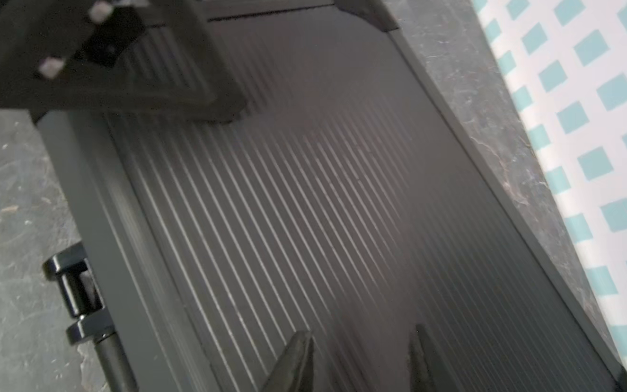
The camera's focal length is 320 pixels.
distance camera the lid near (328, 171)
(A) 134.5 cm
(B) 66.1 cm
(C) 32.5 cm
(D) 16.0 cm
D
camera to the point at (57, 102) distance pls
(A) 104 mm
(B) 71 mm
A
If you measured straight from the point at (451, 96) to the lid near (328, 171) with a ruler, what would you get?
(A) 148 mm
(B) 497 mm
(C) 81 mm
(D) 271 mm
D
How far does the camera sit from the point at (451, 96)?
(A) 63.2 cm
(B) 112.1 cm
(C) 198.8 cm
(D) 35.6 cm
D
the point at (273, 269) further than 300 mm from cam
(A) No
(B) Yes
A
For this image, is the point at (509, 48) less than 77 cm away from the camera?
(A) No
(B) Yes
B
